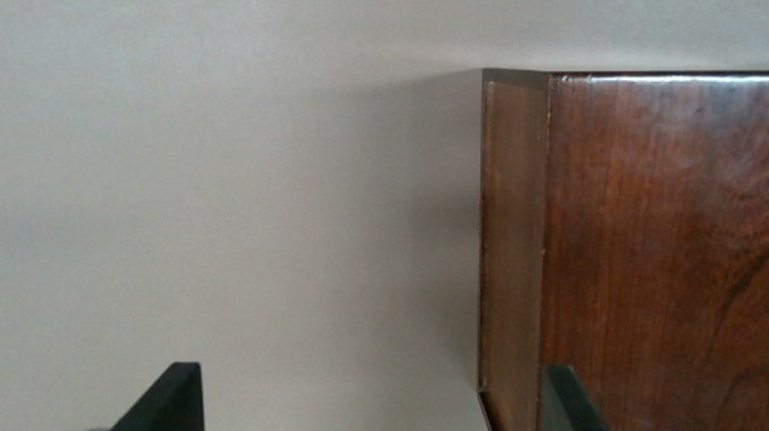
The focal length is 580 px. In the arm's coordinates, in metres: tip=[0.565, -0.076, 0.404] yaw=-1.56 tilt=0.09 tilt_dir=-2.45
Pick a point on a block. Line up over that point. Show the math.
Block: at (679, 244)
Spot straight below the gripper: (372, 173)
Offset right in the picture ≈ 0.201 m
Offset up in the picture ≈ -0.021 m
Picture right, in the arm's axes = (cos(yaw), sin(yaw)) = (cos(-1.56), sin(-1.56)) = (0.011, -1.000)
Picture up, in the arm's axes = (-sin(yaw), cos(yaw)) = (1.000, 0.011)
Move = offset right * picture right + offset up * picture up = 0.201 * (0.011, -1.000) + (-0.021) * (1.000, 0.011) = (-0.019, -0.201) m
Goal = tip + move = (0.565, -0.076) + (-0.019, -0.201) = (0.546, -0.277) m
Length of the move = sqrt((-0.019)^2 + (-0.201)^2) = 0.202 m
Lined up already (within 0.02 m)? 0.202 >= 0.02, so no
